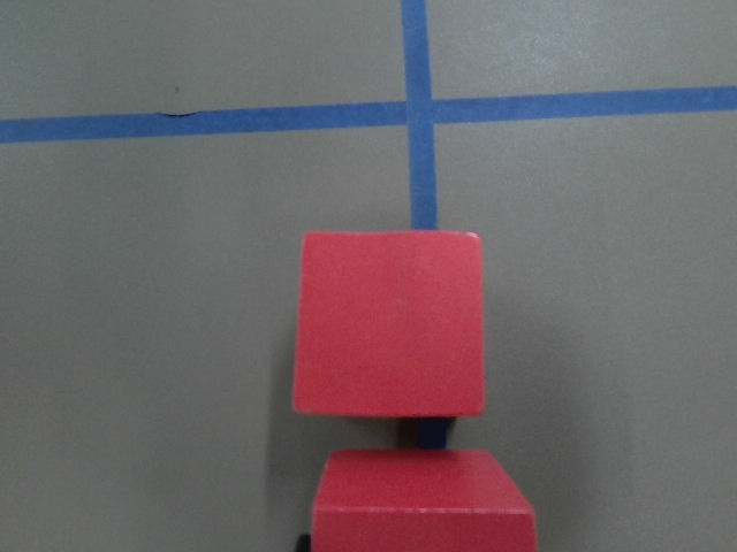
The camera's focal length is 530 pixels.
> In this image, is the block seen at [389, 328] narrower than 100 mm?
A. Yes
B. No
A
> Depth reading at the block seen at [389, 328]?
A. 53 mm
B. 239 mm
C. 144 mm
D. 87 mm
C
